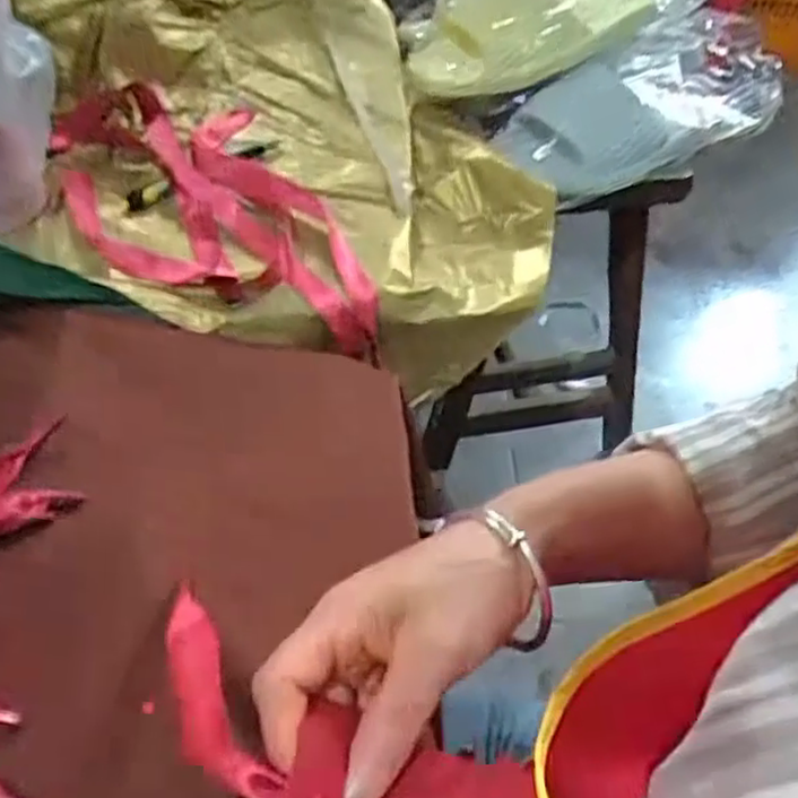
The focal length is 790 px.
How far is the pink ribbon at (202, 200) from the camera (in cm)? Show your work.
Edges: (51, 153), (363, 268)
Actual size ≈ 23.3 cm
Size in the image = sqrt((363 - 51)^2 + (268 - 153)^2) = 333 px
Distance from the camera = focal length * actual size / size in the image = 790 * 23.3 / 333 = 55.3 cm
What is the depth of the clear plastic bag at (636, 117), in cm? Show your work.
Edges: (528, 172), (753, 20)
Actual size ≈ 25.1 cm
Size in the image = sqrt((753 - 528)^2 + (172 - 20)^2) = 272 px
Distance from the camera = focal length * actual size / size in the image = 790 * 25.1 / 272 = 72.9 cm
